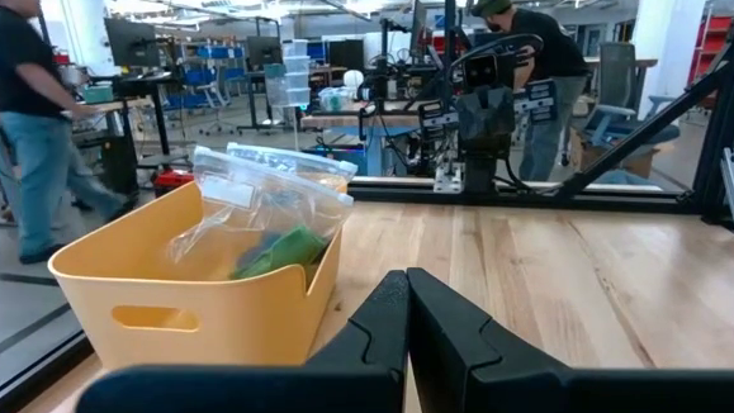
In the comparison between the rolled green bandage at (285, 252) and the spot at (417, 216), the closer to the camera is the rolled green bandage at (285, 252).
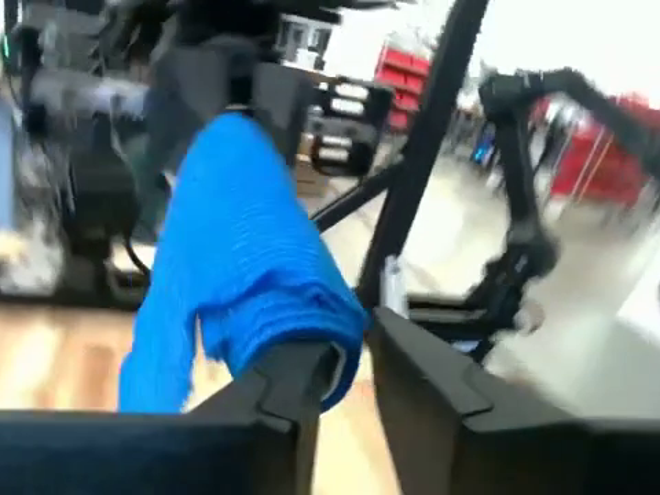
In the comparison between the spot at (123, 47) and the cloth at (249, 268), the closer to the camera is the cloth at (249, 268).
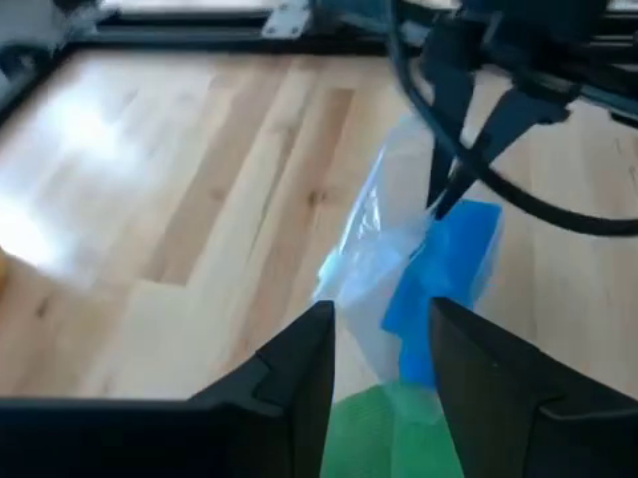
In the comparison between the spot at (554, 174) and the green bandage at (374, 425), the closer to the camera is the green bandage at (374, 425).
